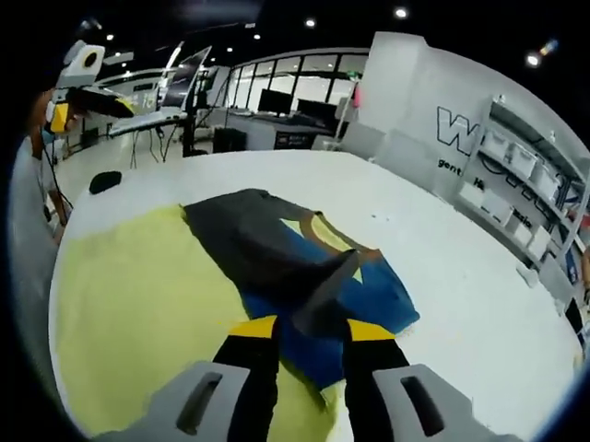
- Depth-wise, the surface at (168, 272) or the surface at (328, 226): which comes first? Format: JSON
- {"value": "surface at (168, 272)"}
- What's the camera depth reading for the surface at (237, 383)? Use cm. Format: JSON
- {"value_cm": 4.9}
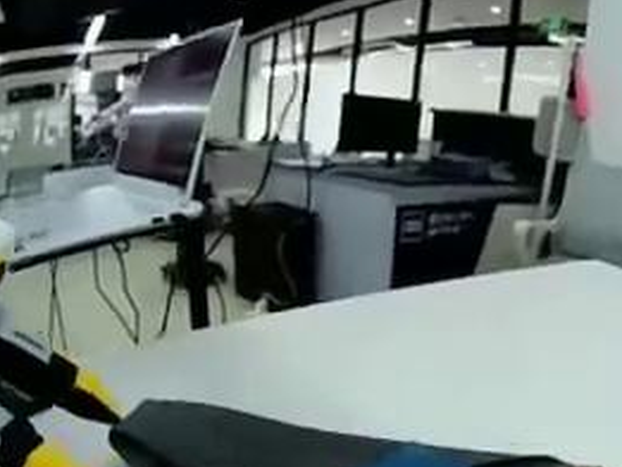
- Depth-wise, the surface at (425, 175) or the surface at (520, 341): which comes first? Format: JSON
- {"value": "surface at (520, 341)"}
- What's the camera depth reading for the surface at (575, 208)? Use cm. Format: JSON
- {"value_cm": 229.4}
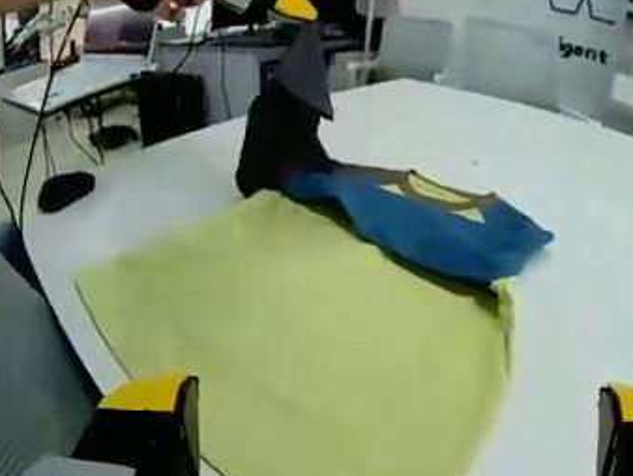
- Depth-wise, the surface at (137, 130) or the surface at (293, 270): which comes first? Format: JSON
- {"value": "surface at (293, 270)"}
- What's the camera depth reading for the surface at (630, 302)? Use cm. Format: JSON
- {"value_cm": 29.8}
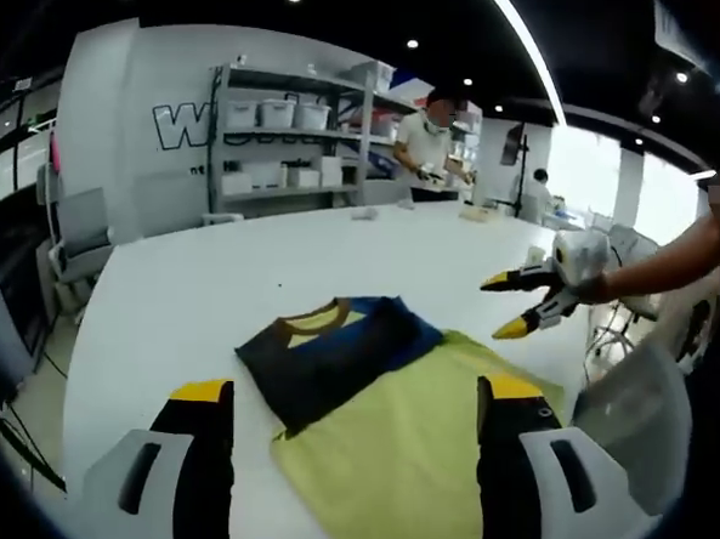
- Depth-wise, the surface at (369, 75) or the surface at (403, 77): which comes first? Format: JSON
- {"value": "surface at (369, 75)"}
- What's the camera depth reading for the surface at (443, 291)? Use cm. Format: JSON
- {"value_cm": 57.1}
